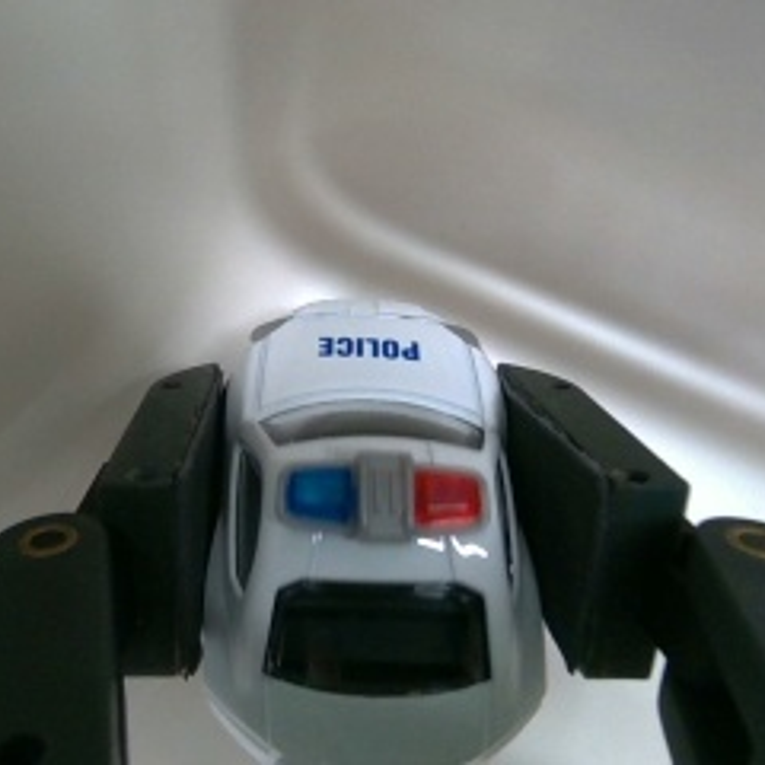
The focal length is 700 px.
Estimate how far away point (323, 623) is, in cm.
7.5
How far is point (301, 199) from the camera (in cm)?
12.9
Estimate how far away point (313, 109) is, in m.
0.129
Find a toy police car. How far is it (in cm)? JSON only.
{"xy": [368, 527], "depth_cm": 7.5}
